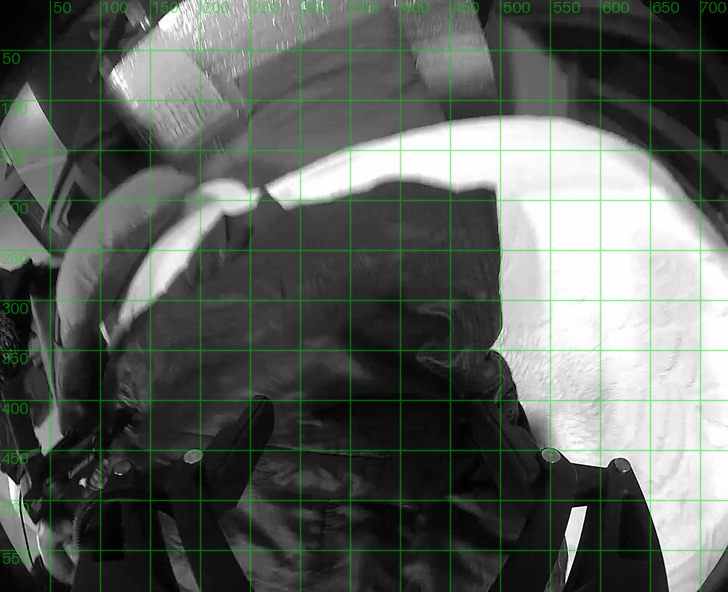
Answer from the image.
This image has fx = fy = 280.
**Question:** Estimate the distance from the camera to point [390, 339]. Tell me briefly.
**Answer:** Approximately 0.146 m.

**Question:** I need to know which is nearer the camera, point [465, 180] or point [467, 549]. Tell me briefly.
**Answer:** Point [467, 549], it seems.

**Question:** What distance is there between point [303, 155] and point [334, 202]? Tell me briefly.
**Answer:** Straight line: 0.287 m.

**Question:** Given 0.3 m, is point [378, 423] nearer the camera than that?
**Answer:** yes

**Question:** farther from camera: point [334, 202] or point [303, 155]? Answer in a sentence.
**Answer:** That would be point [303, 155].

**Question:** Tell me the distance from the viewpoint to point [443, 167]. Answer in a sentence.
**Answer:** Point [443, 167] sits about 0.275 m away.

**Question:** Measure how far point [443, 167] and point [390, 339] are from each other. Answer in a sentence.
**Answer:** The distance is about 0.236 m.

